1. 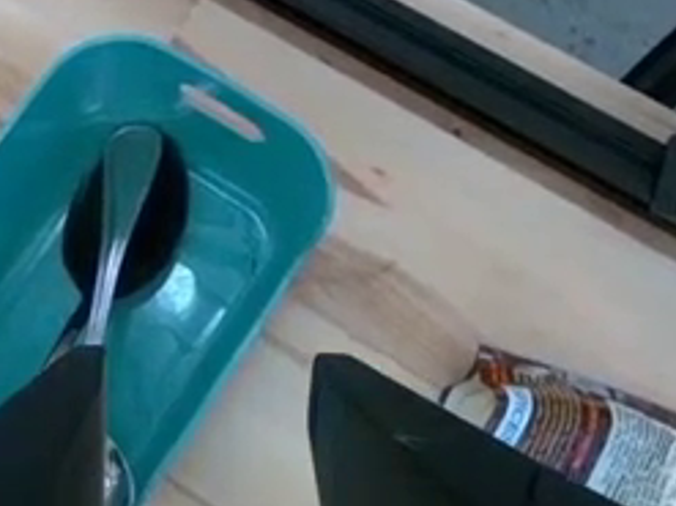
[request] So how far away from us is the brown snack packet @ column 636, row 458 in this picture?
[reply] 33.0cm
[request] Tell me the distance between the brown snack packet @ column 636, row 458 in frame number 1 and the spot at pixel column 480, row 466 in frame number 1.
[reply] 27.1cm
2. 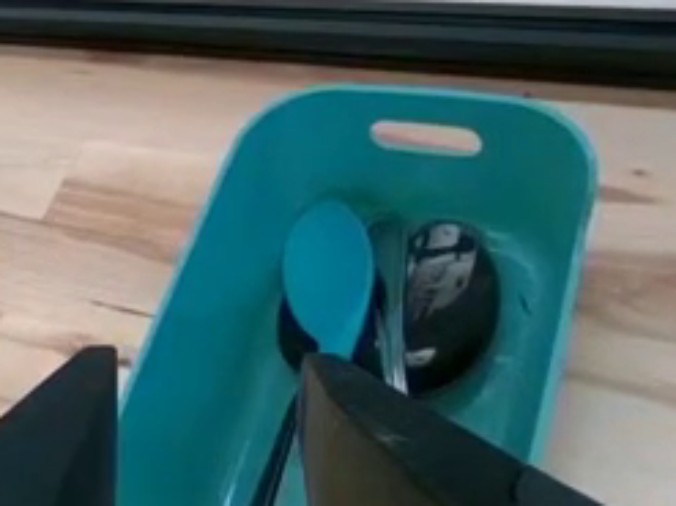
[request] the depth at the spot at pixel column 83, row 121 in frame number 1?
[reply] 30.6cm
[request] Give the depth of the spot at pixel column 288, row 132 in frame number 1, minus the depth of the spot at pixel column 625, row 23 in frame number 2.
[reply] -4.8cm
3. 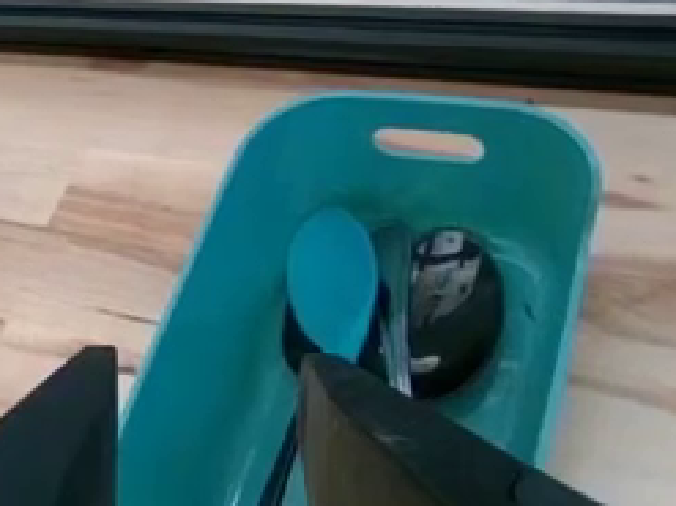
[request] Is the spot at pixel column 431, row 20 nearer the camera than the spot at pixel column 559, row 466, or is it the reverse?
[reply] the spot at pixel column 559, row 466
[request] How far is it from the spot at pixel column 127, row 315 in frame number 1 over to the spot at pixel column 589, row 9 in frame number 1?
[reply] 117.8cm
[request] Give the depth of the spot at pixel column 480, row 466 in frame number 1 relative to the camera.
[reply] 7.8cm
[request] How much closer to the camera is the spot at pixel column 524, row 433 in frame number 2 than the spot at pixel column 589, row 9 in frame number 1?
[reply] 110.5cm
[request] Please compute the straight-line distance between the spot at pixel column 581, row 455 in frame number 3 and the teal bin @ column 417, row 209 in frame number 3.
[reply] 9.1cm
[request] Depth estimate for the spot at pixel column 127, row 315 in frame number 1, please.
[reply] 31.8cm
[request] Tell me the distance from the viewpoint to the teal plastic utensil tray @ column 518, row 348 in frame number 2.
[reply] 28.9cm
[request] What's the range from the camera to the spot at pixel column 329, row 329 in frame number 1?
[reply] 33.4cm
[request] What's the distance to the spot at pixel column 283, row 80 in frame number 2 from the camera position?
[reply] 37.4cm
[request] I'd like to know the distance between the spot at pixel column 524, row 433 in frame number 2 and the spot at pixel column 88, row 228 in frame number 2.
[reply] 18.8cm
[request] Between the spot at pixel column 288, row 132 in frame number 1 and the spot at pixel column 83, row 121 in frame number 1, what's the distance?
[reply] 7.7cm
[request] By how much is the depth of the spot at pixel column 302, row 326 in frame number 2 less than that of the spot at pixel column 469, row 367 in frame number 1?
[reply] 4.9cm
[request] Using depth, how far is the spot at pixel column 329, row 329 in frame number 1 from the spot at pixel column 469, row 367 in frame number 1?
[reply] 5.1cm
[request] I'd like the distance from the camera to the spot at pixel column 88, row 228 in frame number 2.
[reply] 35.1cm
